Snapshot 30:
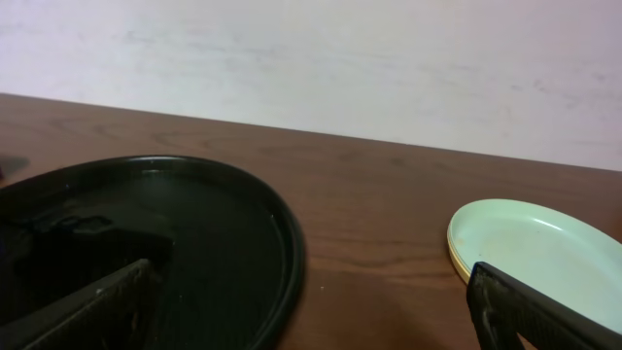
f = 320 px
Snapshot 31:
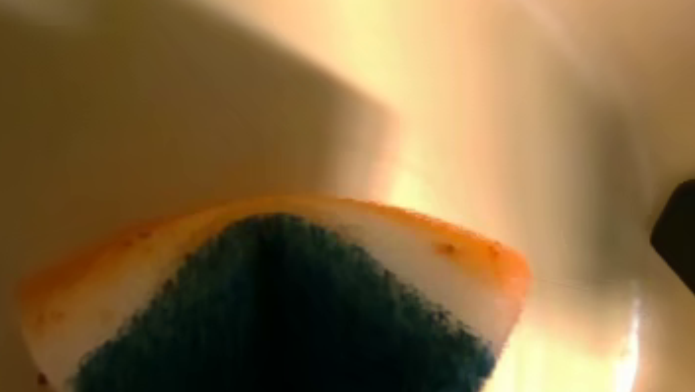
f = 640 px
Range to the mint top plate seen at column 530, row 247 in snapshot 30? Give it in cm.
approximately 36.3 centimetres

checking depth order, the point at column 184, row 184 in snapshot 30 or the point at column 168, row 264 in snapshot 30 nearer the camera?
the point at column 168, row 264 in snapshot 30

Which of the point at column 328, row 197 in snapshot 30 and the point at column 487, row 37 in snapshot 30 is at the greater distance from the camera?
the point at column 487, row 37 in snapshot 30

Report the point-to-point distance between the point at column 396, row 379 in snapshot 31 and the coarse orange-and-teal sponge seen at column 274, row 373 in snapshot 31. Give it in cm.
approximately 1.2 centimetres

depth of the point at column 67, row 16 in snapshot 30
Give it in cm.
approximately 56.5 centimetres

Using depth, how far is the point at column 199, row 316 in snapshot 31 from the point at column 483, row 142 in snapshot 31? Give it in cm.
approximately 6.0 centimetres

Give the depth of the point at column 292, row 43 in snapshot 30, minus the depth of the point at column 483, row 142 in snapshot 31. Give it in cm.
43.3 centimetres

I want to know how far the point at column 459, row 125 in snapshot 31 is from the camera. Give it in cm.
approximately 10.1 centimetres

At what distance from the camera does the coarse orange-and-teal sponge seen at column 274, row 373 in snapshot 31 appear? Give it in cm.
approximately 5.9 centimetres

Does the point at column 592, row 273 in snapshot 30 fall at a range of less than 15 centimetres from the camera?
no

